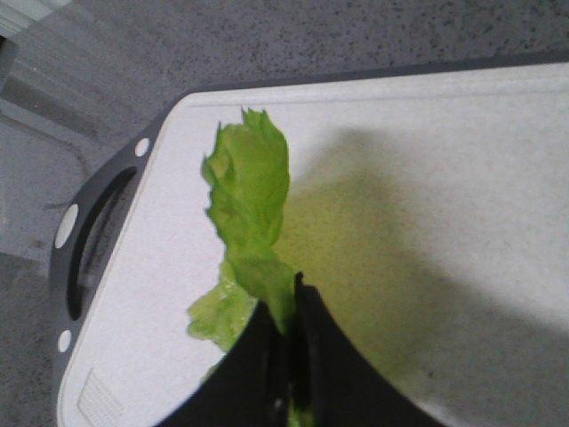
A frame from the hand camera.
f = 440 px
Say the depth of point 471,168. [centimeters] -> 15.0 cm.
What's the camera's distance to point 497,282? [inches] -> 5.2 in.
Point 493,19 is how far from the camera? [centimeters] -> 17.4 cm.
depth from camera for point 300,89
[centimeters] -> 22.7 cm.
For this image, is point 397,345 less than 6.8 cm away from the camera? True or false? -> False.
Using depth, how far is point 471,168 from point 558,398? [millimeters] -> 73 mm.
